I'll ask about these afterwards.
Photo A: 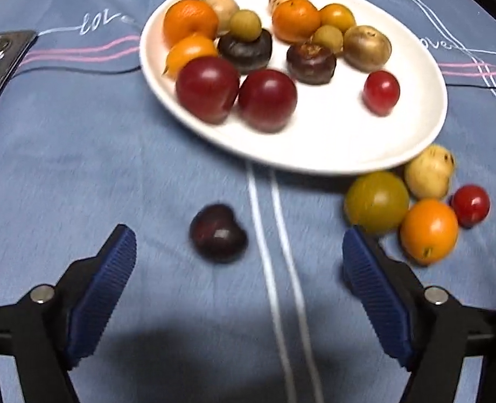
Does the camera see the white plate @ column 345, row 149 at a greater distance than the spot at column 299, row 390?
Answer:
yes
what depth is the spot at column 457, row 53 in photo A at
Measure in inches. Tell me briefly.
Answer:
Around 12.4 in.
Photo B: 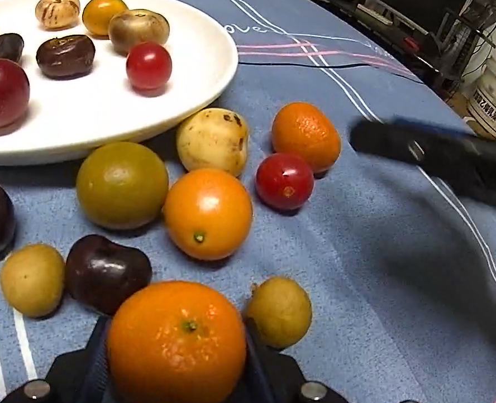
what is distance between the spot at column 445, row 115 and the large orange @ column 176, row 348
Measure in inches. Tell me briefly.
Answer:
Around 17.5 in, point to point.
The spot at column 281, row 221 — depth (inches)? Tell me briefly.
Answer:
Somewhere near 7.0 in.
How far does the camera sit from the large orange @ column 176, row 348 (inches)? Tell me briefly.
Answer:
Looks like 3.3 in.
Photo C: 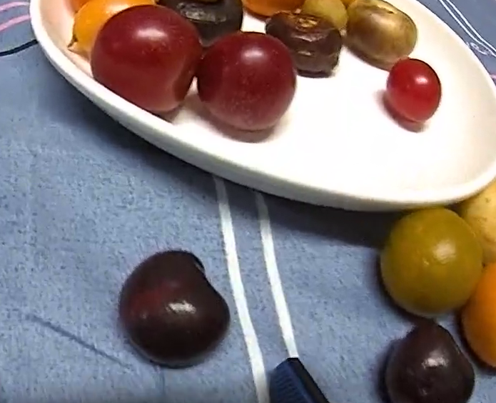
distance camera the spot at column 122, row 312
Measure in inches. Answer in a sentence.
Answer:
That's 4.4 in.
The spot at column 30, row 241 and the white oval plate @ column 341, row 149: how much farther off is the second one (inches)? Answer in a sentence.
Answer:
The gap is 2.5 in.
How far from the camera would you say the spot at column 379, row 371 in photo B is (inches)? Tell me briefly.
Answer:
Estimated at 5.4 in.
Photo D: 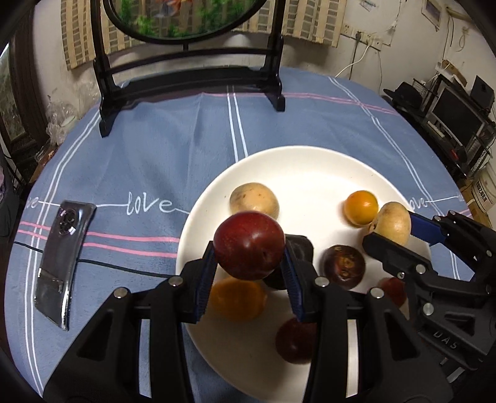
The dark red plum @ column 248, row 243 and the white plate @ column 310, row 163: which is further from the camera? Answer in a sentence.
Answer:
My answer is the white plate.
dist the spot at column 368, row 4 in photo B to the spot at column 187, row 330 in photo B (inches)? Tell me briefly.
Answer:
Roughly 69.5 in.
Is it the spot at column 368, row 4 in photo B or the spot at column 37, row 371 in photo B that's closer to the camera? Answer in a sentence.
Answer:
It looks like the spot at column 37, row 371 in photo B is nearer.
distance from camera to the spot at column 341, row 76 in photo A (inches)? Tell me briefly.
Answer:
Around 10.3 in.
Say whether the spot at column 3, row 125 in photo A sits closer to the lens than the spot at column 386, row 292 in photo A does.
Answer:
no
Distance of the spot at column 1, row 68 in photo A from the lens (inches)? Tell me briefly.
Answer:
About 8.7 in from the camera.
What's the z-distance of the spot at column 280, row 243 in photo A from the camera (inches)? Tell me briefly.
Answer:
Roughly 7.4 in.
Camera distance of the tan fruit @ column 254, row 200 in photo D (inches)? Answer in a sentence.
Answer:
It's about 6.2 in away.
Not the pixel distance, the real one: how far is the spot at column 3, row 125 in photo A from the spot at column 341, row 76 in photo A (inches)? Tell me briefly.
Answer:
Approximately 11.2 in.
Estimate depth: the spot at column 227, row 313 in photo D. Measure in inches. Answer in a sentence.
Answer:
I'd estimate 4.2 in.
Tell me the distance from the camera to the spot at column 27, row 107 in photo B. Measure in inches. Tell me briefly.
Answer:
Roughly 6.7 in.
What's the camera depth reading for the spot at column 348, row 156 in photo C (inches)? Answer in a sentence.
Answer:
That's 7.5 in.
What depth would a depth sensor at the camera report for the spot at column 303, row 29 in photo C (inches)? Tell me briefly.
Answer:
Looks like 8.3 in.
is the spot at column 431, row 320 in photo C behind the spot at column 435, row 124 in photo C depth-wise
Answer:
no
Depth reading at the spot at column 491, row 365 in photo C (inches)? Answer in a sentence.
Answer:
The depth is 5.4 in.
